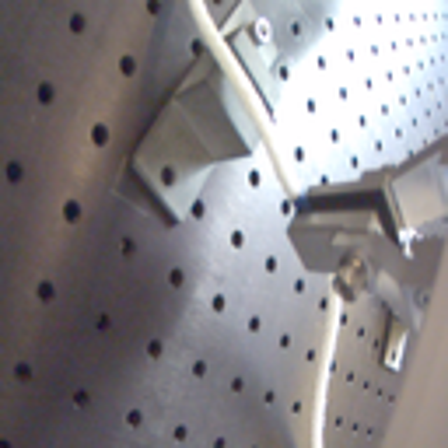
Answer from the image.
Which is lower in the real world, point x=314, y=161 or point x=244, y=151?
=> point x=314, y=161
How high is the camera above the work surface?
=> 13.6 cm
